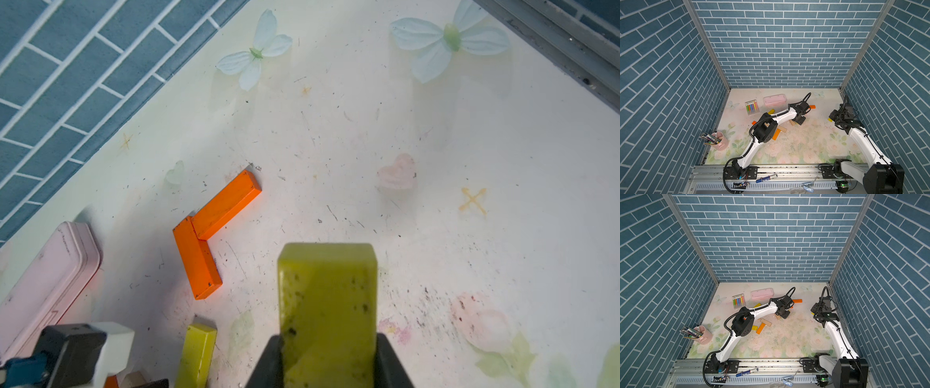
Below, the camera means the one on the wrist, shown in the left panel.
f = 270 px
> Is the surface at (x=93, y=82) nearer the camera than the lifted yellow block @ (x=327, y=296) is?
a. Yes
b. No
b
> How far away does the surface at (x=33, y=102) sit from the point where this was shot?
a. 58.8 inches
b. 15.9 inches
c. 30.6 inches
b
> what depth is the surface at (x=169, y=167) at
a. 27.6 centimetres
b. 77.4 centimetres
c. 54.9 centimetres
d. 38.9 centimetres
d
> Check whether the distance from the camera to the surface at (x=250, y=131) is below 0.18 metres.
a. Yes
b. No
b
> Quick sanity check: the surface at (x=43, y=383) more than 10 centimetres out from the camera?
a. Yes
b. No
a
